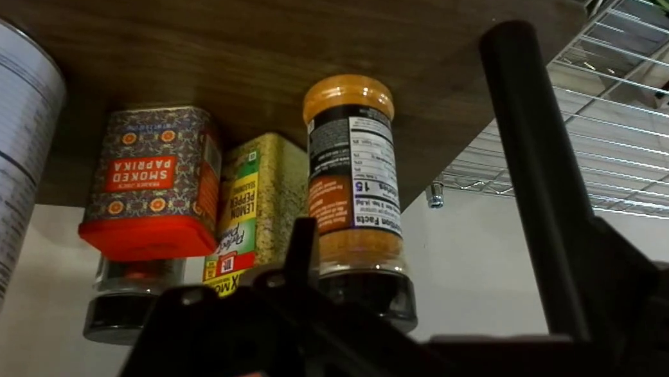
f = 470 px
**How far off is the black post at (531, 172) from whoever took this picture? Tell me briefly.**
About 0.194 meters.

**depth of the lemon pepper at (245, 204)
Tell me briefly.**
It's about 0.294 meters away.

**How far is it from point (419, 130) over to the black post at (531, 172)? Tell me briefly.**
It comes to 0.128 meters.

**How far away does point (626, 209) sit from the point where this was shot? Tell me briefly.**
Roughly 0.695 meters from the viewpoint.

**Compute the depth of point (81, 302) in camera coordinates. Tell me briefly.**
0.466 meters or so.

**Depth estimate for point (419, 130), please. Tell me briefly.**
About 0.315 meters from the camera.

